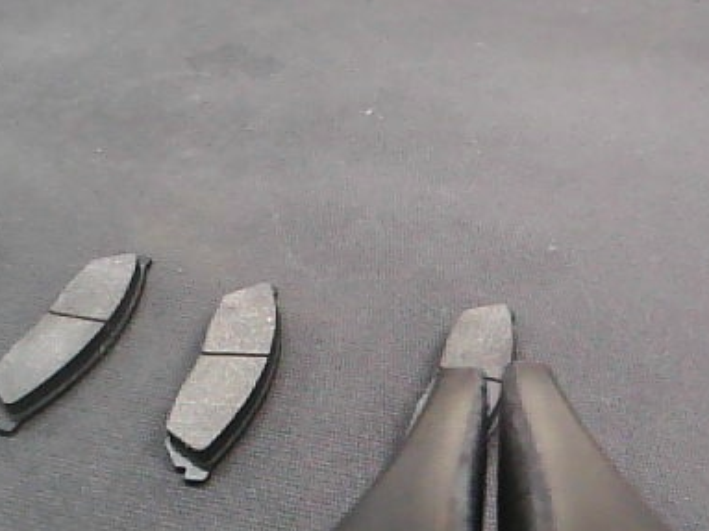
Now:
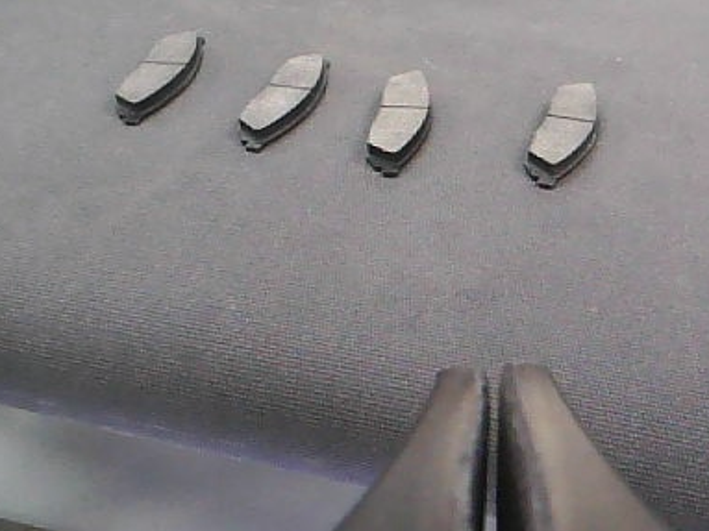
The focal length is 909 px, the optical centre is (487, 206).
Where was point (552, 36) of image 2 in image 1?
[466, 208]
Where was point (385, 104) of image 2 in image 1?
[208, 349]
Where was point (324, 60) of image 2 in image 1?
[141, 260]
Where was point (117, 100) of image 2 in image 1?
out of view
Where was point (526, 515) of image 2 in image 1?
on the gripper
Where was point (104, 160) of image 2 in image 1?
out of view
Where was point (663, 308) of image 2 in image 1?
out of view
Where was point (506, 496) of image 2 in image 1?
on the gripper
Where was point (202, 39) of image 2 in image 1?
out of view
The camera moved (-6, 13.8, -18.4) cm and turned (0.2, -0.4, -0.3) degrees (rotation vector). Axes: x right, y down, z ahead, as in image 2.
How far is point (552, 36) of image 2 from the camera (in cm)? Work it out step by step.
In image 1: (466, 208)
Lens distortion: small
Corrected for the turn = (466, 208) rotated by (-0.2, 0.4, 0.3) degrees = (472, 211)
Parallax in y = 211 - 36 = 175 px
Pixels from centre = 211 - 206 = 5 px
Depth = (focal length · move down - pixels from centre · move ahead) / parallax = (909 · 13.8 - 5 · (-18.4)) / 175 = (12544.2 - (-92)) / 175 = 12636.2 / 175 = 72.2 cm
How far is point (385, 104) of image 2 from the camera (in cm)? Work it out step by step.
In image 1: (208, 349)
Lens distortion: small
Corrected for the turn = (208, 349) rotated by (-0.2, 0.4, 0.3) degrees = (214, 351)
Parallax in y = 351 - 104 = 247 px
Pixels from centre = 351 - 206 = 145 px
Depth = (focal length · move down - pixels from centre · move ahead) / parallax = (909 · 13.8 - 145 · (-18.4)) / 247 = (12544.2 - (-2668)) / 247 = 15212.2 / 247 = 61.6 cm
